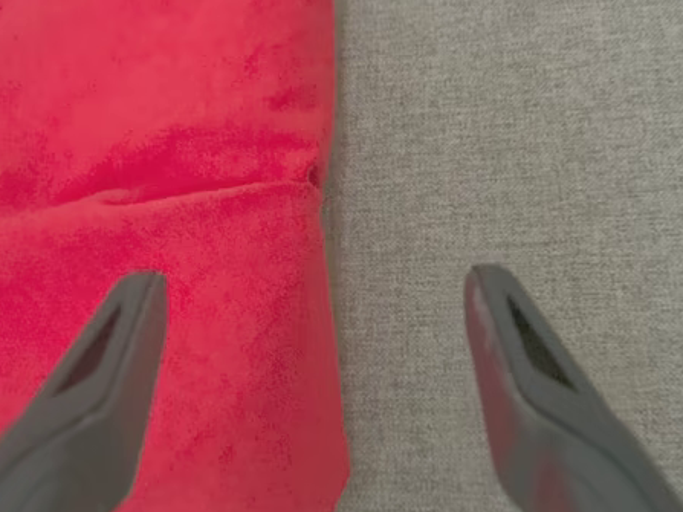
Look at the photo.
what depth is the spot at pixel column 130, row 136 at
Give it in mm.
171 mm
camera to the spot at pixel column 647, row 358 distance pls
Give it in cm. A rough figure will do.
17 cm
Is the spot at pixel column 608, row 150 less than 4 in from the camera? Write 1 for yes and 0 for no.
0
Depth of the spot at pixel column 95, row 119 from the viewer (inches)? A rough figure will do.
7 in
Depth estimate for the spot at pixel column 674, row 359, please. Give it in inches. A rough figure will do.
7 in
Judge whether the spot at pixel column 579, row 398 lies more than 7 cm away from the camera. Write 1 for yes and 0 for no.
1
